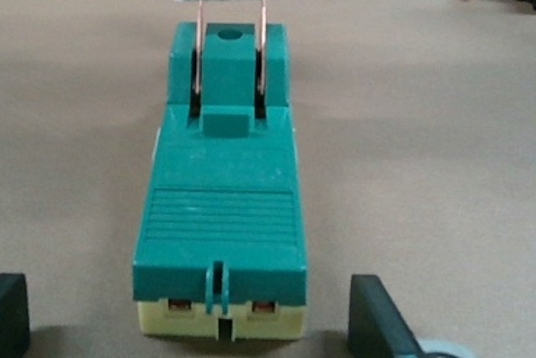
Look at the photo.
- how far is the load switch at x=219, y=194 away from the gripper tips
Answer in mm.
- Approx. 41 mm.
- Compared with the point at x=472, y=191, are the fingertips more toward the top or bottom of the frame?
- Bottom.
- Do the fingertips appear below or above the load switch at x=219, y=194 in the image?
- Below.
